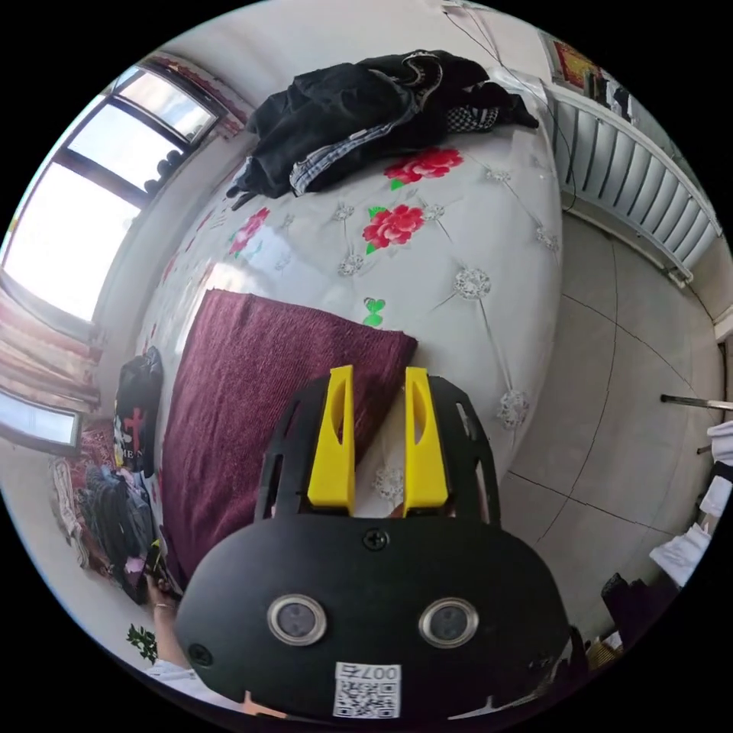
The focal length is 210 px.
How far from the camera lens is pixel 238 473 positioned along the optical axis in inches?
9.87

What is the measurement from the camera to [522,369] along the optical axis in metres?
0.150

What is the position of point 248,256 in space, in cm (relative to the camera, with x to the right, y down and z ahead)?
(-25.0, -25.1, 37.3)

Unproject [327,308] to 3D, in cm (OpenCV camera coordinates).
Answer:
(-4.7, -8.0, 24.6)

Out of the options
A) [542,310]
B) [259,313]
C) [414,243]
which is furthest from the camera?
[259,313]

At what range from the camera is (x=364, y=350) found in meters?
0.200

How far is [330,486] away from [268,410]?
0.207 m

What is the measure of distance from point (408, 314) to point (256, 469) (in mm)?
254

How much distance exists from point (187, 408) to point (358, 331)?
0.406 m

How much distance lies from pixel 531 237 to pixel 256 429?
15.10 inches

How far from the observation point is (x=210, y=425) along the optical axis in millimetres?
297

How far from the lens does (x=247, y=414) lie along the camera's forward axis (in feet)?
0.842

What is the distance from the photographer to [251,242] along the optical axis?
388mm

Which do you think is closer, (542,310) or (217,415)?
(542,310)

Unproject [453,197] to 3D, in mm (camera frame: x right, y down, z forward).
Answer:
(109, -225, 203)

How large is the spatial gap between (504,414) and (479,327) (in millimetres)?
76

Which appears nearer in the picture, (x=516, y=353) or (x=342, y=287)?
(x=516, y=353)

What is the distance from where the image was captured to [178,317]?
1.709ft

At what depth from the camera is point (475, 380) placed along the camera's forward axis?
164mm

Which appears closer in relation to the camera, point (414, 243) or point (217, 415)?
point (414, 243)

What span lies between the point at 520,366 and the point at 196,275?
84.0 cm

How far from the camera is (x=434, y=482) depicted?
0.063 m

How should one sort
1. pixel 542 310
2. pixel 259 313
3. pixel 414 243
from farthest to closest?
pixel 259 313
pixel 414 243
pixel 542 310
